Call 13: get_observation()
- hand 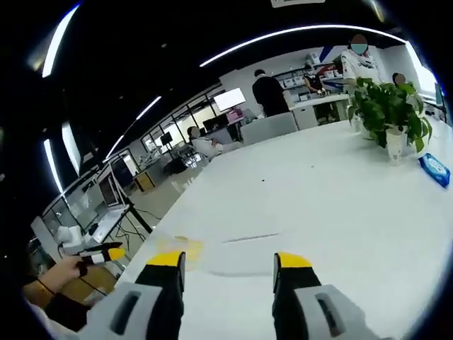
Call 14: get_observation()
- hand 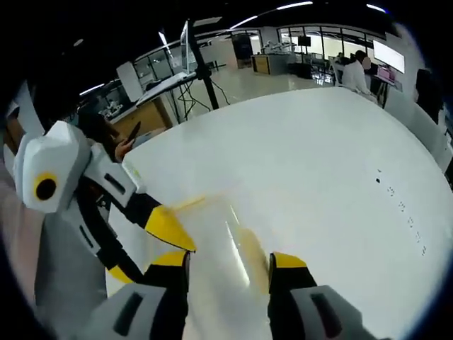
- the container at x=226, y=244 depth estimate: 18.3 centimetres
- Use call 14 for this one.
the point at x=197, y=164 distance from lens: 29.6 centimetres
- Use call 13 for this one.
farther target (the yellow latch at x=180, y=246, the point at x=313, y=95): the point at x=313, y=95
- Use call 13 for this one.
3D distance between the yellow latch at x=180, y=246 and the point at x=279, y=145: 67.4 centimetres
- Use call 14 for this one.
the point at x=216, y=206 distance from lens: 22.5 centimetres
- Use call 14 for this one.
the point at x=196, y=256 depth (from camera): 18.1 centimetres
